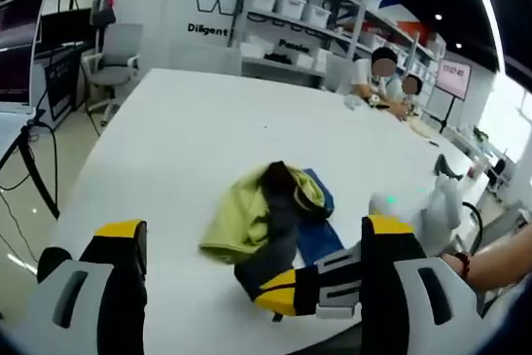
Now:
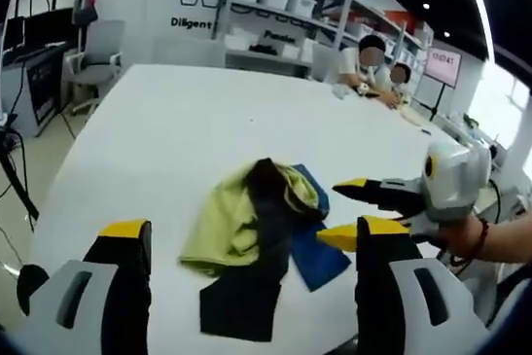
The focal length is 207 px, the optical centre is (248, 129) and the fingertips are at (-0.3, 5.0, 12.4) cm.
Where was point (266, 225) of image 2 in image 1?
[276, 219]
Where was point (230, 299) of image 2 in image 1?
[243, 283]
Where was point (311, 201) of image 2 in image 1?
[318, 201]
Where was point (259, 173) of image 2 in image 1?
[272, 174]
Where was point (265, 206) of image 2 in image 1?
[277, 203]
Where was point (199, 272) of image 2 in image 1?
[217, 259]
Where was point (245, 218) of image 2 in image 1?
[259, 212]
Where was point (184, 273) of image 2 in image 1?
[202, 260]
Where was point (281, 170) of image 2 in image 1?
[292, 172]
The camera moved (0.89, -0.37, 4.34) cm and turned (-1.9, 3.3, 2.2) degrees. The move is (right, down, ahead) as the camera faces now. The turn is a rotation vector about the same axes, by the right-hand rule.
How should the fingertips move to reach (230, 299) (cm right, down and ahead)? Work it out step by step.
Same point in image 1: (243, 283)
Lens distortion: too large to triangulate
Estimated depth ≈ 18.8 cm
Right of the camera ≈ -2.2 cm
Down from the camera ≈ 20.8 cm
Offset = (right, down, depth) - fingertips = (-2.2, 20.8, 18.8) - (-0.3, 5.0, 12.4) = (-1.9, 15.8, 6.4) cm
Between the fingers? no
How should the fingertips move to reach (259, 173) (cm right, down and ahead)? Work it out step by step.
Same point in image 1: (272, 174)
Lens distortion: small
With the camera's turn undone = (272, 174) rotated by (1.9, -3.3, -2.2) degrees = (261, 166)
Shift in y = 166 - 173 = -7 px, too small to triangulate
Estimated depth ≈ 35.0 cm
Right of the camera ≈ 1.8 cm
Down from the camera ≈ 7.7 cm
Offset = (right, down, depth) - fingertips = (1.8, 7.7, 35.0) - (-0.3, 5.0, 12.4) = (2.1, 2.7, 22.6) cm
Between the fingers? no
